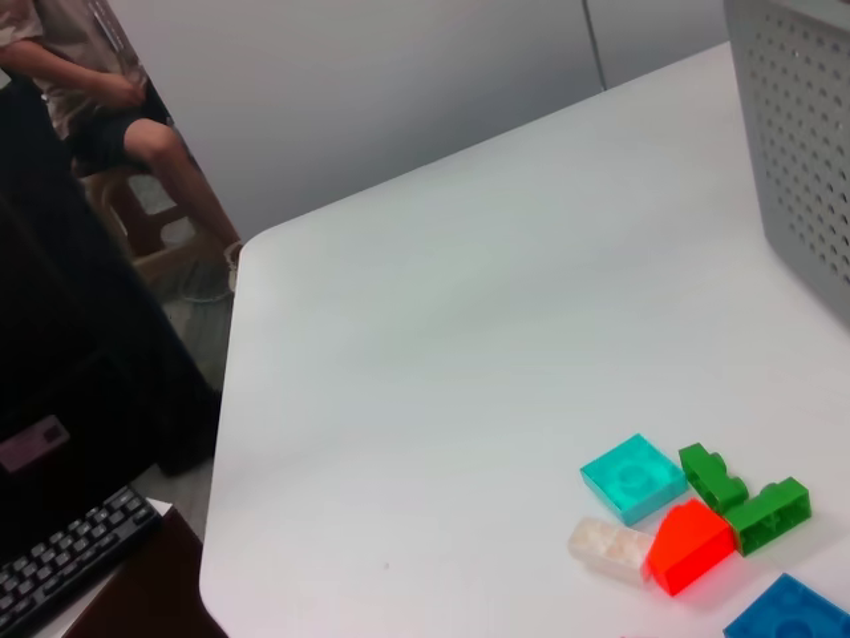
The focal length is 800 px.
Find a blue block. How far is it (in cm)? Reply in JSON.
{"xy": [632, 477], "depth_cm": 33.6}
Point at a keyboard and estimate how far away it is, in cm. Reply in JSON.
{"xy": [57, 570], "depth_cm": 71.8}
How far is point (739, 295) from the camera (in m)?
0.421
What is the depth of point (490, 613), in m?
0.321
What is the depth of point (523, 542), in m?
0.343
